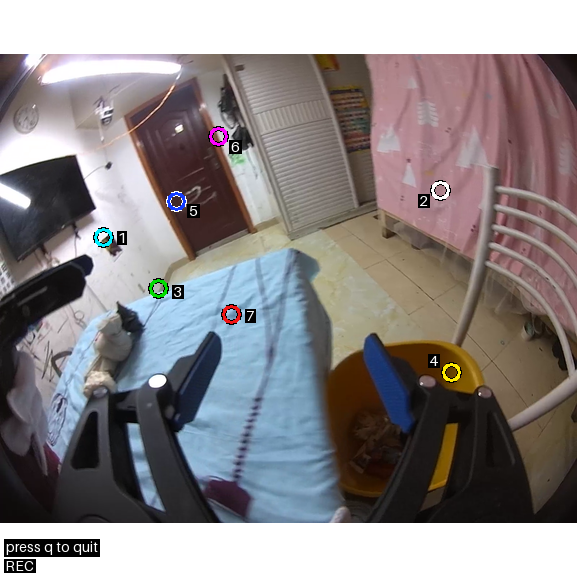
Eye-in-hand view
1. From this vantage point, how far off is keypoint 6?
Around 6 feet
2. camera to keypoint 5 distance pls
Around 7 feet
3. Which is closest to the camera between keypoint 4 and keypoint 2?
Keypoint 4
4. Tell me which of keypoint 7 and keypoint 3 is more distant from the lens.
Keypoint 3
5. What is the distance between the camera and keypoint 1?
Around 4 feet
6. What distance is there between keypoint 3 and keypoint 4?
Around 8 feet
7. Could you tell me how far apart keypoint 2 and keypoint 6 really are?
Around 7 feet
